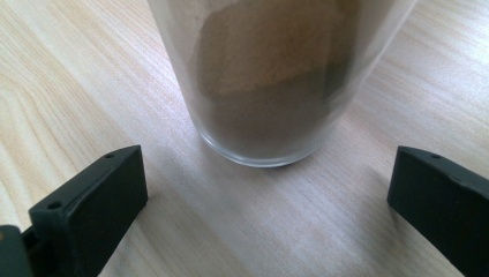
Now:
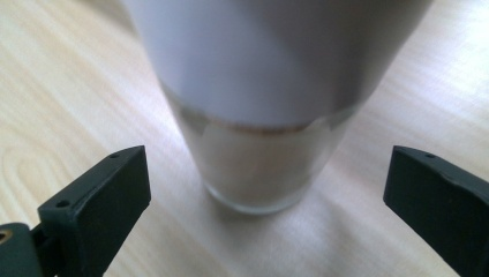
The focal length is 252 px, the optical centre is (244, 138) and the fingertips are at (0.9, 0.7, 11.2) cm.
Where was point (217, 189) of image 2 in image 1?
[212, 140]
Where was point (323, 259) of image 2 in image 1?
[335, 228]
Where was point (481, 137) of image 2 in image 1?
out of view
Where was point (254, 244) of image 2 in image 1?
[251, 205]
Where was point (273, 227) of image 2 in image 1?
[277, 187]
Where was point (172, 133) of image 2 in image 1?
[165, 77]
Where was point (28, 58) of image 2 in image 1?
out of view
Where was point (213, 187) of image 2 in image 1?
[208, 137]
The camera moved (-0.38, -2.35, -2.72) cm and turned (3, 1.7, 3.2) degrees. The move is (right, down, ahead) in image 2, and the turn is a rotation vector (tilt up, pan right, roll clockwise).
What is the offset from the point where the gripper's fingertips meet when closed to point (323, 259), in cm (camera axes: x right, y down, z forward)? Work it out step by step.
In image 1: (335, 228)
Lens distortion: small
Corrected for the turn = (335, 228) rotated by (-3, -1.7, -3.2) degrees = (334, 237)
Shift in y = 237 − 259 = -22 px
Pixels from centre = 237 − 138 = 99 px
Depth = (focal length × move down − pixels from centre × move ahead) ÷ shift = (252 × (-2.35) − 99 × (-2.72)) ÷ (-22) = (-592.2 − (-269.28)) ÷ (-22) = -322.92 ÷ (-22) = 14.7 cm
Right of the camera = (x − centre x) × depth ÷ focal length = (323 − 244) × 14.7 ÷ 252 = 4.6 cm
Down from the camera = (y − centre y) × depth ÷ focal length = (259 − 138) × 14.7 ÷ 252 = 7.1 cm
Offset = (right, down, depth) − fingertips = (4.6, 7.1, 14.7) − (0.9, 0.7, 11.2) = (3.7, 6.4, 3.5) cm
Is that point where the fingertips would close? no
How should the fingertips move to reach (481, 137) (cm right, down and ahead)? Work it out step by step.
In image 1: out of view, so can't triangulate
Estimated depth ≈ 18.4 cm
Right of the camera ≈ 17.5 cm
Down from the camera ≈ 0.0 cm
Offset = (right, down, depth) − fingertips = (17.5, 0.0, 18.4) − (0.9, 0.7, 11.2) = (16.6, -0.7, 7.2) cm
Is that point where the fingertips would close? no
